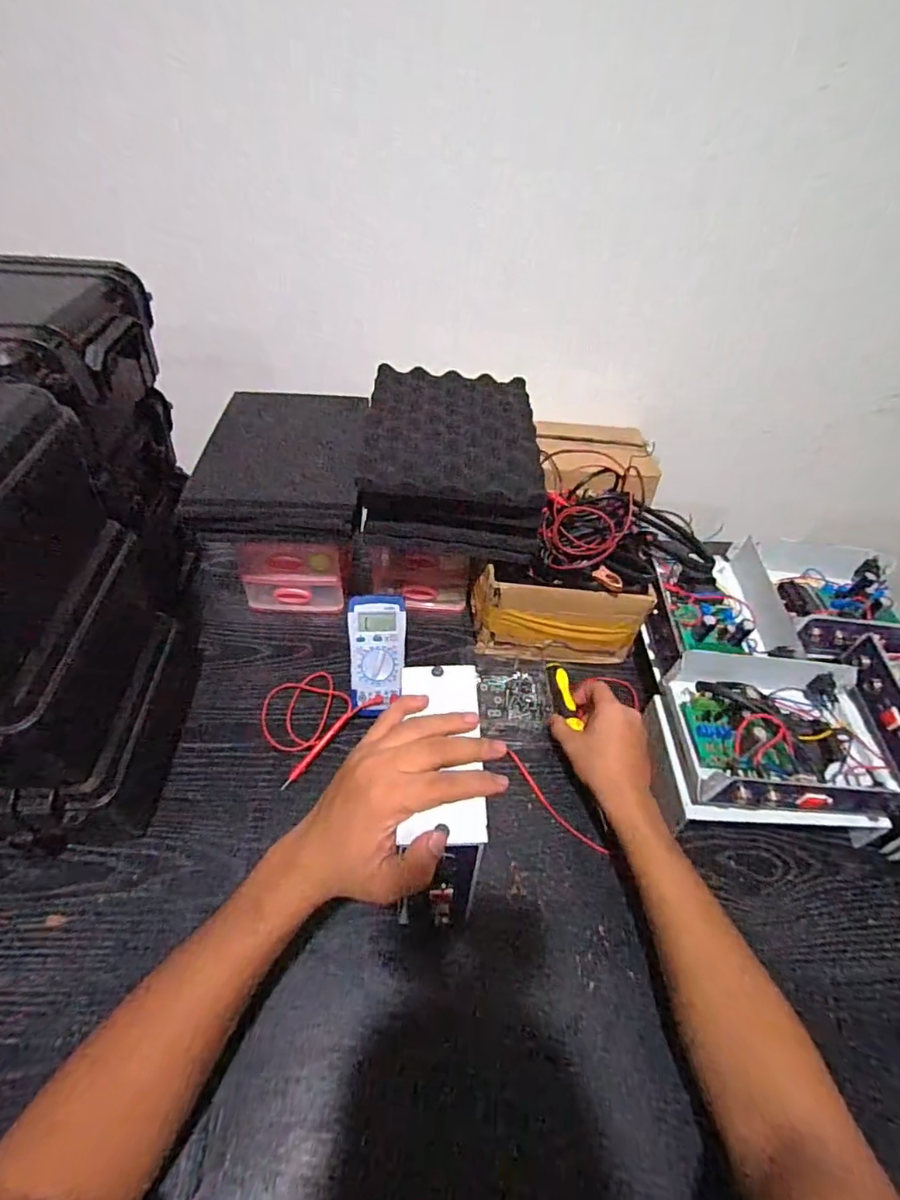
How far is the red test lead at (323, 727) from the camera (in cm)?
62.2
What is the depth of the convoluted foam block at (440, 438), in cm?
64.1
